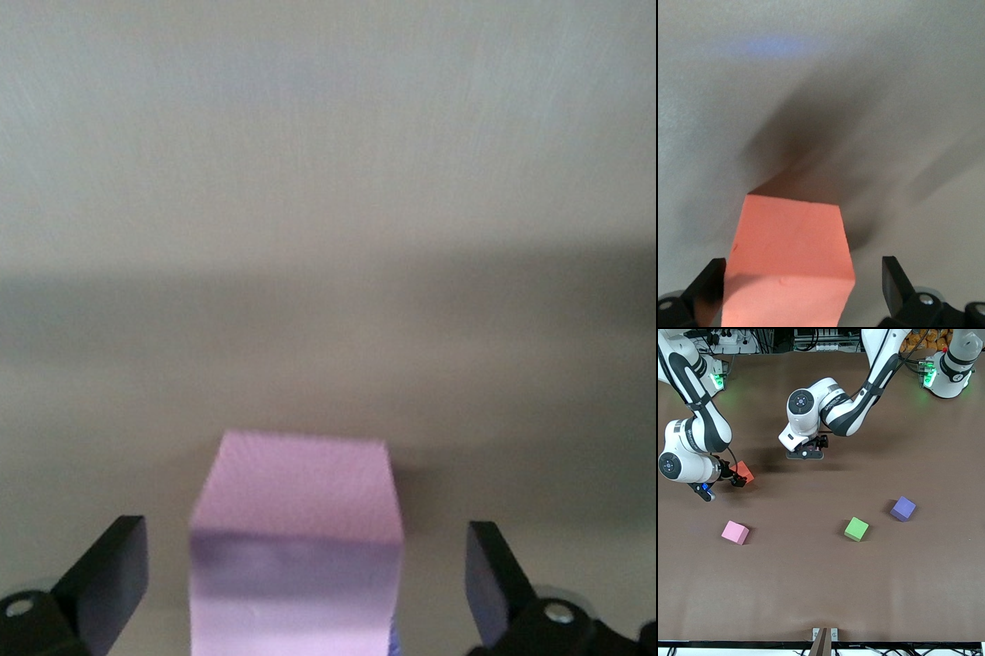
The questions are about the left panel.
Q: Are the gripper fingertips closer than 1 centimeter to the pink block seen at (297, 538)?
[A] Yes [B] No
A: B
